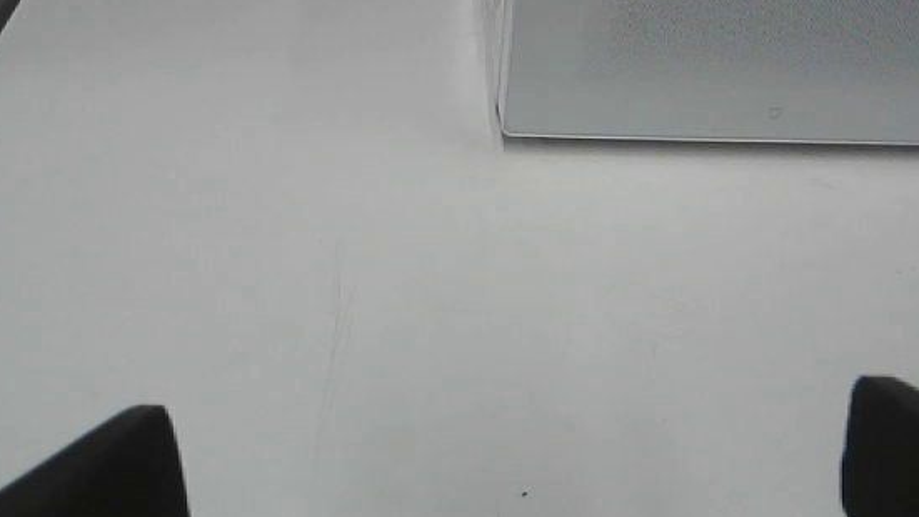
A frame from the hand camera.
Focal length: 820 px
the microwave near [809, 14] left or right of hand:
right
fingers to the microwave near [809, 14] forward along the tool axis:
13 inches
